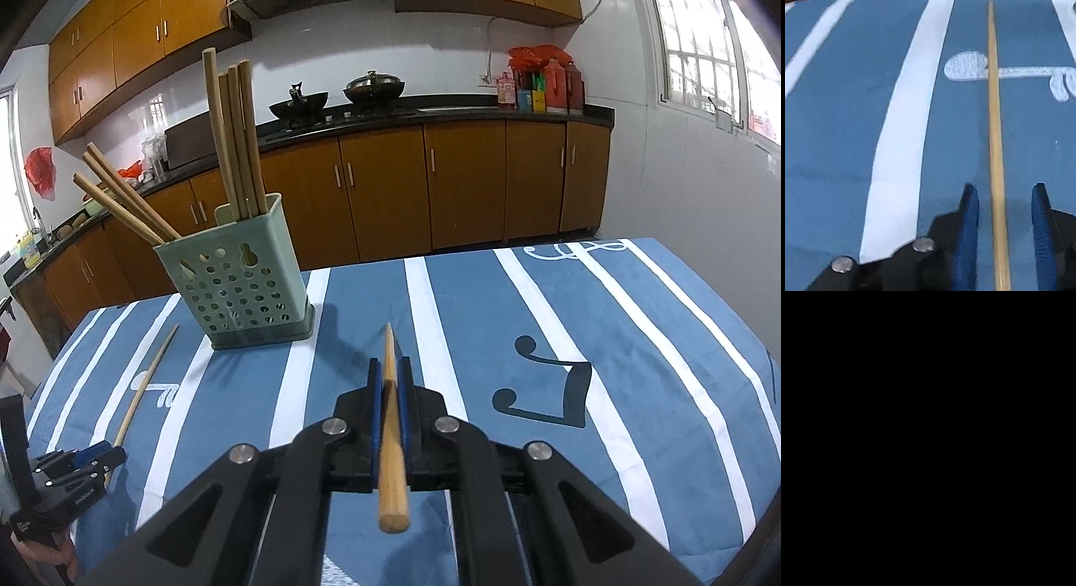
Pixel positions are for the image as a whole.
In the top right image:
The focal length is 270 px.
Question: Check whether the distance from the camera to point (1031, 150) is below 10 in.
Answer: Yes

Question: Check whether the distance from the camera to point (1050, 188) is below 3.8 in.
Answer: No

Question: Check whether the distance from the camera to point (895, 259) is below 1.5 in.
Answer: No

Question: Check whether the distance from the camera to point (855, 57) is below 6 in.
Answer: No

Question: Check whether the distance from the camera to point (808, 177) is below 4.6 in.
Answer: No

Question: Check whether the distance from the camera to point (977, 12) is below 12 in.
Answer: Yes

